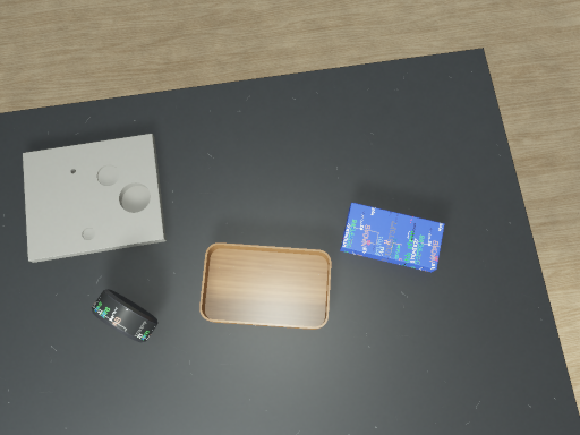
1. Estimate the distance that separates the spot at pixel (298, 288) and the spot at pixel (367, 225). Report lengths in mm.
133
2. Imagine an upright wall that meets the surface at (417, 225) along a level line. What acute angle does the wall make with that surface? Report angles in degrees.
90
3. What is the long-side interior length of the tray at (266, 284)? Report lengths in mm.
171
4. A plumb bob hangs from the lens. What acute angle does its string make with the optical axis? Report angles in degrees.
14
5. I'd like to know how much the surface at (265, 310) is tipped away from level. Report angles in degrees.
0
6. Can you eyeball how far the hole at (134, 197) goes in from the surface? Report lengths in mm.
15
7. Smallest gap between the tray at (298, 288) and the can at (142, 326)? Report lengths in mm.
58
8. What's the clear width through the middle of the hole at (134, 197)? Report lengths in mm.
46
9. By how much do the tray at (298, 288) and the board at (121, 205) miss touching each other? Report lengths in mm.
67
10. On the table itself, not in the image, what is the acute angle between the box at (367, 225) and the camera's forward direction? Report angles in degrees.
78
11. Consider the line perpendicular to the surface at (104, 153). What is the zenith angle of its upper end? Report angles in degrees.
0
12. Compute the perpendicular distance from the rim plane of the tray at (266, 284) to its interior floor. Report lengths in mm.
29
